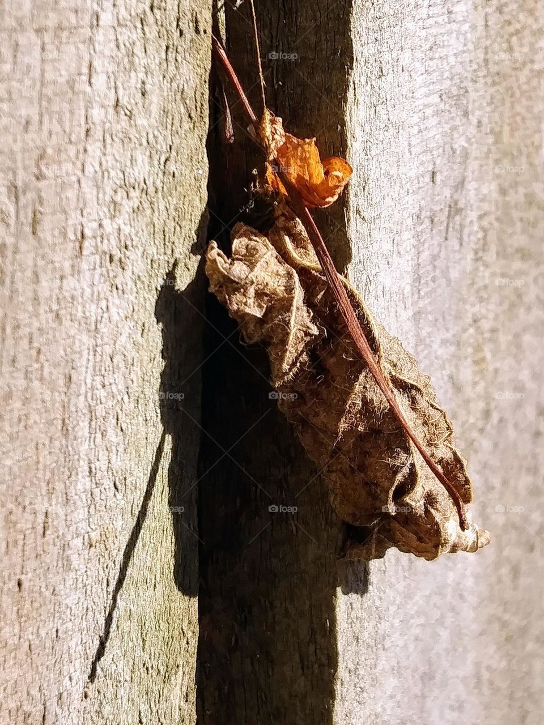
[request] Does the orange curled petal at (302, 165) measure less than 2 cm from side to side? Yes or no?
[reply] yes
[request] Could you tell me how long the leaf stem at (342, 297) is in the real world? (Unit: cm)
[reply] around 7.8 cm
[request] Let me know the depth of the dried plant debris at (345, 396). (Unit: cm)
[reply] It's about 14.0 cm away.
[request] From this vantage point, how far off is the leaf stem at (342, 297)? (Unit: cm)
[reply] 13.7 cm from the camera.
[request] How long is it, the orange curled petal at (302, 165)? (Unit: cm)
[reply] Probably 1.5 cm.
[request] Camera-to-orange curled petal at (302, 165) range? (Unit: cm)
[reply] Close to 14.2 cm.
